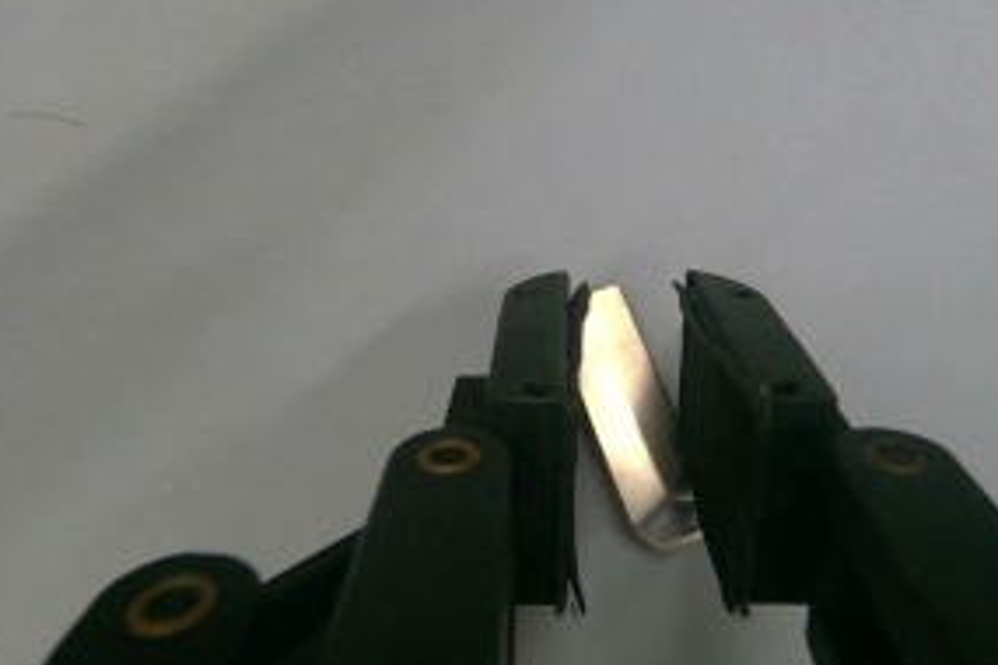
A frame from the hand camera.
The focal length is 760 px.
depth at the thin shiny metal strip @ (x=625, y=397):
9.3 cm
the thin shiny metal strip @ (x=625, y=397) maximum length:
3.7 cm
